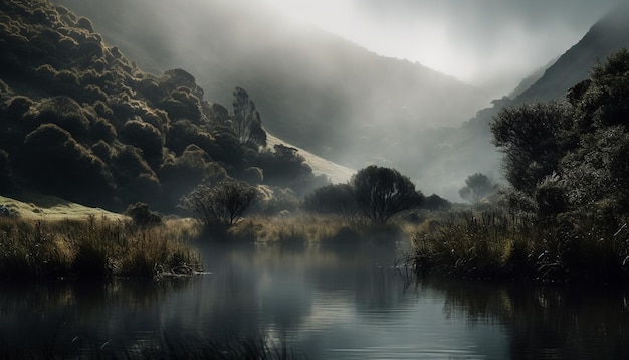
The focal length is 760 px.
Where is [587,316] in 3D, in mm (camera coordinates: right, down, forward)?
(6416, 3202, 17828)

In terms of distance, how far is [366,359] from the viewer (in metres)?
13.4

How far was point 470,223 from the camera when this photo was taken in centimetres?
3033

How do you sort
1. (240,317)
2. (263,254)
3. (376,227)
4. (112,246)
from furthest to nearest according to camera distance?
(376,227)
(263,254)
(112,246)
(240,317)

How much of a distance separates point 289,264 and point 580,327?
76.8 ft

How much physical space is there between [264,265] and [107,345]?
23.7m

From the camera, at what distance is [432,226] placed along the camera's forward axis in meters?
57.8

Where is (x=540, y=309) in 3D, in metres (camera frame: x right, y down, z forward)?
(5.79, 3.32, 19.47)

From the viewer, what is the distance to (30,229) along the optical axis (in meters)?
35.9

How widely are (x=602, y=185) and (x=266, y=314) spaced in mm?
13463

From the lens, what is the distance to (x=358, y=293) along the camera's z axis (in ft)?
83.2

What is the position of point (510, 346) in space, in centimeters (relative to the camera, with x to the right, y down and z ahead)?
(375, 318, 1448)

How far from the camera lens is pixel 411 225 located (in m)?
66.2

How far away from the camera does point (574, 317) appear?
1780 cm

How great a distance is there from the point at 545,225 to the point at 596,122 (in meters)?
6.35

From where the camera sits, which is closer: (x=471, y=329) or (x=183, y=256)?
(x=471, y=329)

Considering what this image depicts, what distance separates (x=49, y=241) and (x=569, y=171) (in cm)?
2023

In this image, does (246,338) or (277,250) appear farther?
(277,250)

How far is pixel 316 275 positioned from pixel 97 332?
55.9ft

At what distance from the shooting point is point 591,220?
25.3 meters

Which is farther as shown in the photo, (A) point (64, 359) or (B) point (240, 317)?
(B) point (240, 317)

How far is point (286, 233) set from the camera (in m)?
62.2

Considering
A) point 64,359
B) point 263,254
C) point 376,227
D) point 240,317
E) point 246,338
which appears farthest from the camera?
point 376,227
